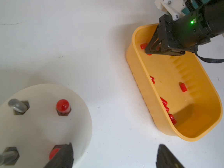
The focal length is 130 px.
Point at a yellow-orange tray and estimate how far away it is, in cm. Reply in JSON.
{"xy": [191, 123], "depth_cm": 31.3}
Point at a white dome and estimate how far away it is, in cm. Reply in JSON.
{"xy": [36, 123], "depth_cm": 12.8}
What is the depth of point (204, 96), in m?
0.321
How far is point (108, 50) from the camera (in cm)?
32.4
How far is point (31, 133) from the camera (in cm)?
12.4
